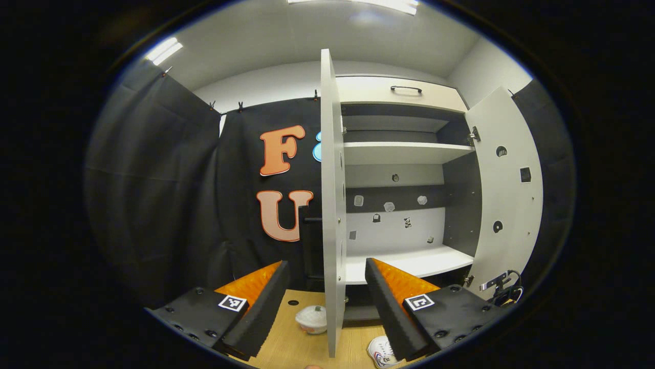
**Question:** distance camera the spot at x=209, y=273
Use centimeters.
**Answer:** It's 62.3 centimeters away.

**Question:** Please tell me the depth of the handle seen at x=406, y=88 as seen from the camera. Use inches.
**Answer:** Its depth is about 17.2 inches.

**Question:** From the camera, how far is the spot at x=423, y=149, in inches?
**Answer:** 17.6 inches.

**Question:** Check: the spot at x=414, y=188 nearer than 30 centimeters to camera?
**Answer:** No

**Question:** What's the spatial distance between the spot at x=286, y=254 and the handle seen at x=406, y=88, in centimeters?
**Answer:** Around 104.9 centimeters, point to point.

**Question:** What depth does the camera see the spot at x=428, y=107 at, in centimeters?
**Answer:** I'd estimate 42.3 centimeters.

